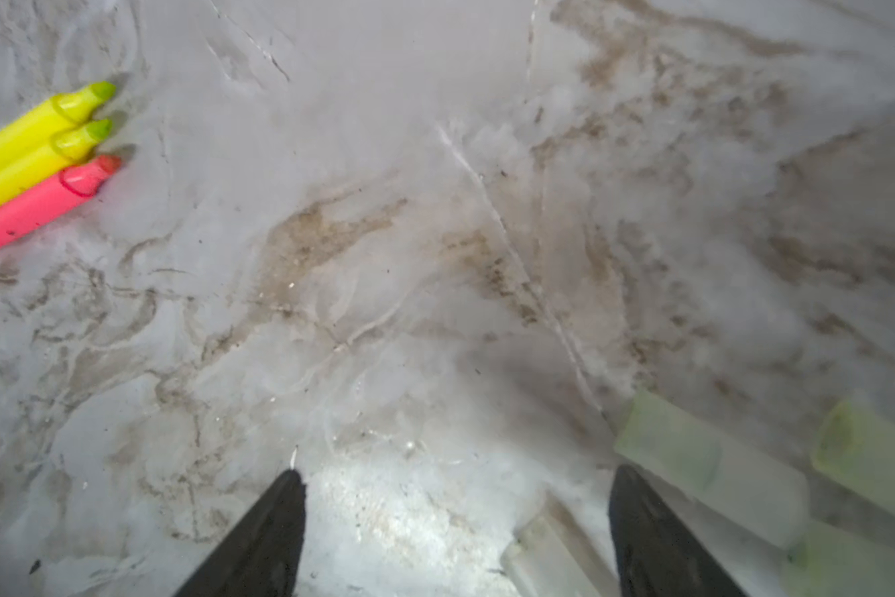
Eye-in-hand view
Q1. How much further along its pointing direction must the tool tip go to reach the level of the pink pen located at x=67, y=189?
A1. It's 114 mm.

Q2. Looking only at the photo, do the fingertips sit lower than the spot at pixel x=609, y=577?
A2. No.

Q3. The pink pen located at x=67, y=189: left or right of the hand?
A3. Left, that's it.

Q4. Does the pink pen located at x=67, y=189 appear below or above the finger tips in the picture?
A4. In the picture, the pink pen located at x=67, y=189 is above the finger tips.

